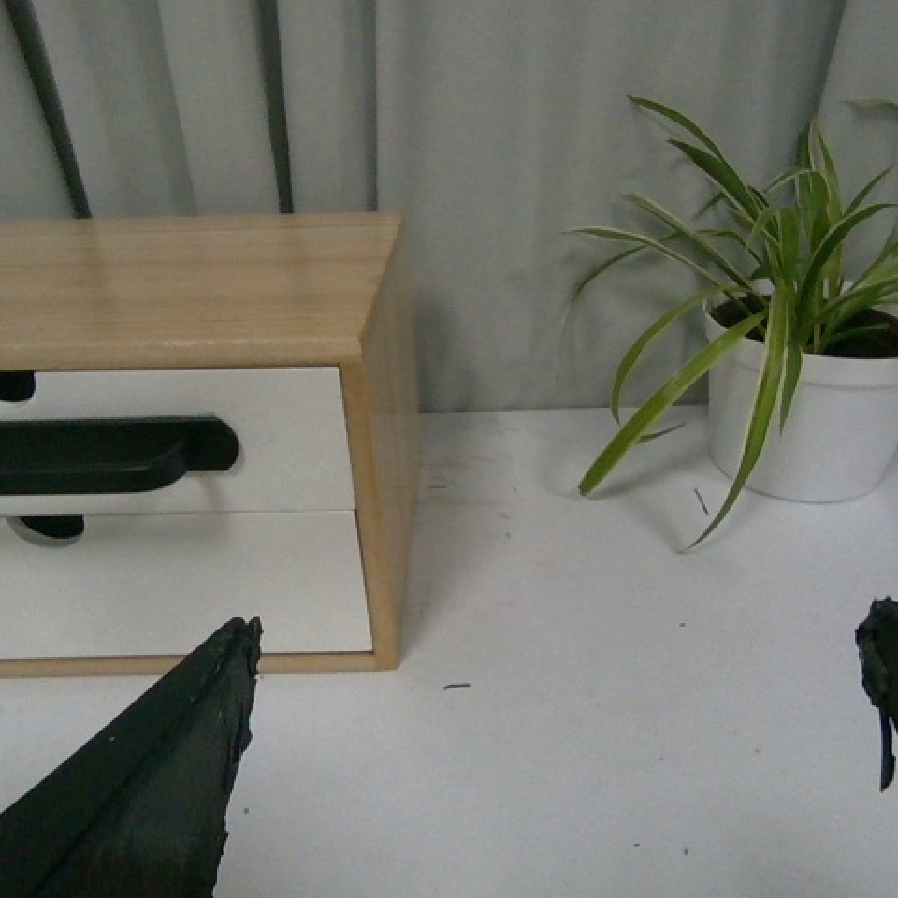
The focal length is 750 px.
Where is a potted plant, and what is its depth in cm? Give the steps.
Pixel: (803, 326)
Edges: (819, 499), (822, 131)
Size in the image = √((822 − 819)² + (499 − 131)²) = 368 px
Physical size ≈ 27.5 cm
Depth = focal length × physical size ÷ size in the image = 750 × 27.5 ÷ 368 = 56.0 cm
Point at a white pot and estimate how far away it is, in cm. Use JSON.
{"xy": [854, 403], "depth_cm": 50.4}
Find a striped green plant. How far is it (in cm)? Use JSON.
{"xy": [771, 260], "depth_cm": 52.5}
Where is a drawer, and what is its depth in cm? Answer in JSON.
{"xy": [143, 584], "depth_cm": 39.3}
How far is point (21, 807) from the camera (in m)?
0.067
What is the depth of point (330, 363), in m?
0.331
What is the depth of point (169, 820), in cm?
7.7
